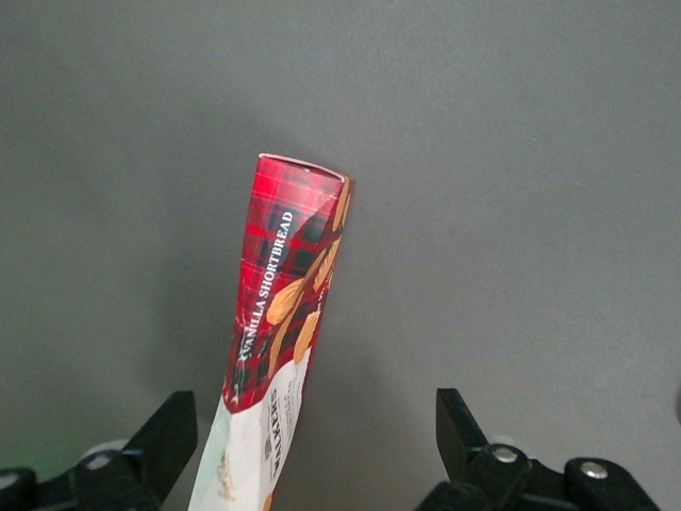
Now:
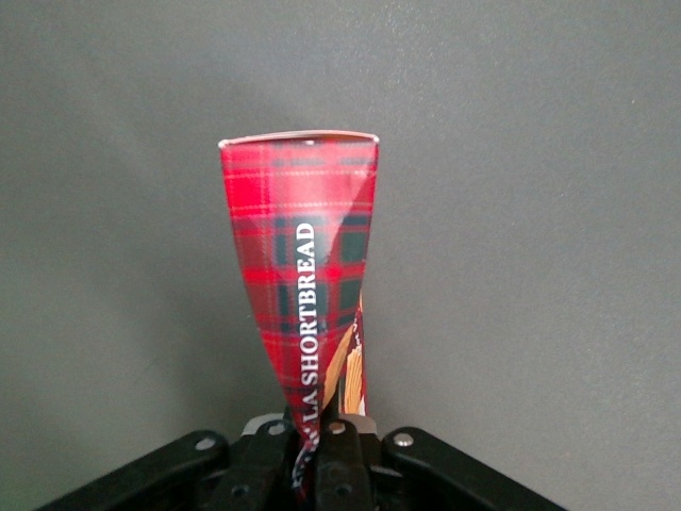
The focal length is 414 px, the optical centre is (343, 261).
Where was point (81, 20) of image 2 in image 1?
[141, 70]
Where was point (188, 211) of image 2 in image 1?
[213, 208]
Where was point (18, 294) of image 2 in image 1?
[86, 265]
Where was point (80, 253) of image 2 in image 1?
[132, 236]
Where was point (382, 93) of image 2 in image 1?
[355, 127]
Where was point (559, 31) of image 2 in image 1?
[481, 88]
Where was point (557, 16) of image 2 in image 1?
[480, 78]
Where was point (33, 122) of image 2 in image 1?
[103, 141]
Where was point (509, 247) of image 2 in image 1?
[444, 241]
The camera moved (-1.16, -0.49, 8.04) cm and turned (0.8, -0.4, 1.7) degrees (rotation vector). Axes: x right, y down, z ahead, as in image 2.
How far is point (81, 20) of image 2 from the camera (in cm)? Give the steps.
In image 1: (141, 70)
Lens distortion: small
With the camera's turn undone = (141, 70) rotated by (-0.8, 0.4, -1.7) degrees = (140, 84)
Parallax in y = 84 - 20 = 64 px
Pixels from centre = 84 - 261 = -177 px
Depth = (focal length · move down - pixels from centre · move ahead) / parallax = (414 · (-0.49) - (-177) · 8.04) / 64 = (-202.86 - (-1423.08)) / 64 = 1220.22 / 64 = 19.1 cm
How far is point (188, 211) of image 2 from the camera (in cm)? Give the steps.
In image 1: (213, 208)
Lens distortion: small
With the camera's turn undone = (213, 208) rotated by (-0.8, 0.4, -1.7) degrees = (215, 218)
Parallax in x = 215 - 188 = 27 px
Pixels from centre = 215 - 343 = -128 px
Depth = (focal length · move right - pixels from centre · move ahead) / parallax = (414 · (-1.16) - (-128) · 8.04) / 27 = (-480.24 - (-1029.12)) / 27 = 548.88 / 27 = 20.3 cm
